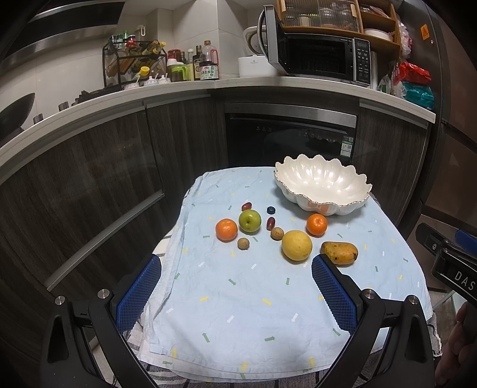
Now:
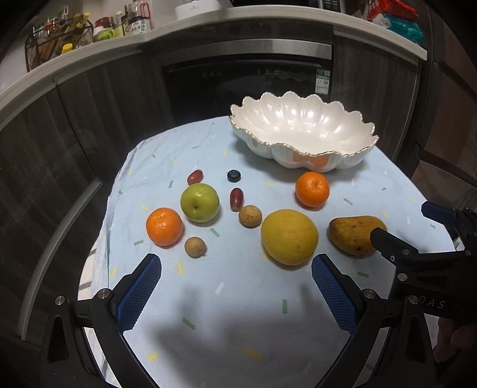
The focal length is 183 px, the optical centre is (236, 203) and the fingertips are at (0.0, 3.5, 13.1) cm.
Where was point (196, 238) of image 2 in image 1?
[245, 238]
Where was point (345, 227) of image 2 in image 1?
[330, 245]
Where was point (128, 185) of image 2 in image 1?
[198, 201]
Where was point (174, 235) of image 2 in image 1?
[232, 235]
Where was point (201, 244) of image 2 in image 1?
[247, 242]
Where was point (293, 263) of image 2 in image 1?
[296, 259]
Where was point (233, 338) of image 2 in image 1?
[256, 292]
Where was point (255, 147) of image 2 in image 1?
[287, 195]
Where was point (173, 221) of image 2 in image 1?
[234, 227]
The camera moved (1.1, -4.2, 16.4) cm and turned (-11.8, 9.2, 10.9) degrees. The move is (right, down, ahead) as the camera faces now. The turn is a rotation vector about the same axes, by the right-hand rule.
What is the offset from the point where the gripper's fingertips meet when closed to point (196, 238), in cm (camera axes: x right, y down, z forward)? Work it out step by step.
Match in image 1: (245, 238)
Lens distortion: small
With the camera's turn undone = (245, 238) rotated by (11.8, -9.2, -10.9) degrees = (219, 201)
Parallax in y = 201 - 238 = -37 px
Pixels from centre = 201 - 203 = -2 px
Depth = (focal length * move down - pixels from centre * move ahead) / parallax = (183 * (-4.2) - (-2) * 16.4) / (-37) = (-768.6 - (-32.8)) / (-37) = -735.8 / (-37) = 19.9 cm
Right of the camera ~ -4.5 cm
Down from the camera ~ 3.9 cm
Offset = (right, down, depth) - fingertips = (-4.5, 3.9, 19.9) - (0.0, 3.5, 13.1) = (-4.5, 0.4, 6.8) cm
If I closed now, would that point be between the fingertips? no
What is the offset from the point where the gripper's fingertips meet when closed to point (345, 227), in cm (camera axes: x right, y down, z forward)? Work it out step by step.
Match in image 1: (330, 245)
Lens distortion: significant, but it mostly cancels in the depth
With the camera's turn undone = (330, 245) rotated by (11.8, -9.2, -10.9) degrees = (297, 191)
Parallax in x = 297 - 345 = -48 px
Pixels from centre = 297 - 236 = 61 px
Depth = (focal length * move right - pixels from centre * move ahead) / parallax = (183 * 1.1 - 61 * 16.4) / (-48) = (201.3 - 1000.4) / (-48) = -799.1 / (-48) = 16.6 cm
Right of the camera ~ 11.4 cm
Down from the camera ~ 2.5 cm
Offset = (right, down, depth) - fingertips = (11.4, 2.5, 16.6) - (0.0, 3.5, 13.1) = (11.4, -1.0, 3.5) cm
If I closed now, would that point be between the fingertips? no
